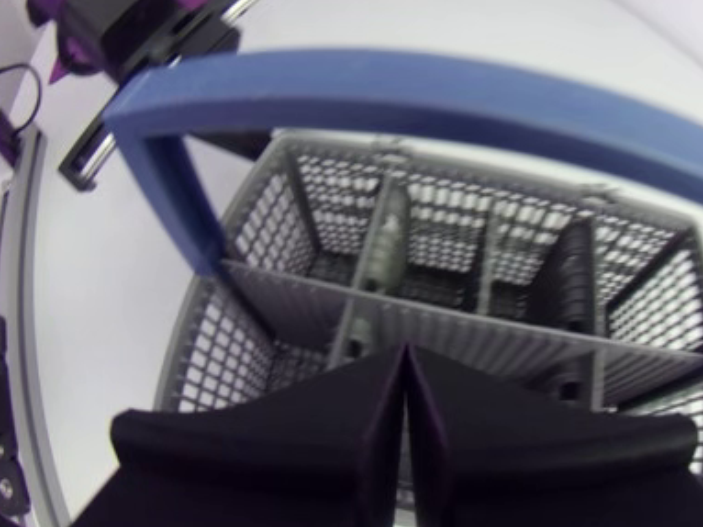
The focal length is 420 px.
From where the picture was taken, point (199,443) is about 4.0 centimetres away.
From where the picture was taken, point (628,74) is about 38.8 centimetres away.
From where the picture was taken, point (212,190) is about 34.2 centimetres away.
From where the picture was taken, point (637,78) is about 38.5 centimetres away.
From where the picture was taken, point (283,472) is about 3.8 centimetres away.
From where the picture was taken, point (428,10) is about 46.8 centimetres away.
